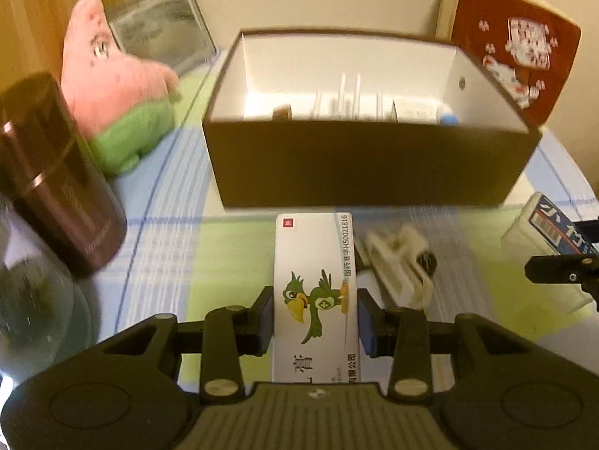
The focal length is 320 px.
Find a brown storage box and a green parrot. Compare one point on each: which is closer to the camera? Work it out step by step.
Brown storage box: pixel (368, 166), depth ~ 30.2 cm
Green parrot: pixel (314, 286), depth ~ 14.0 cm
Compare the depths: 14.0 < 30.2
Answer: green parrot
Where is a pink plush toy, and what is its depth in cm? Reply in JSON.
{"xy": [109, 91], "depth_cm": 29.3}
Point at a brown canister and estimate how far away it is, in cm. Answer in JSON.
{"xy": [53, 174], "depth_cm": 19.8}
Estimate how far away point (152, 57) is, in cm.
46.6
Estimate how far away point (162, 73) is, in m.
0.391
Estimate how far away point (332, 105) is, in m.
0.477
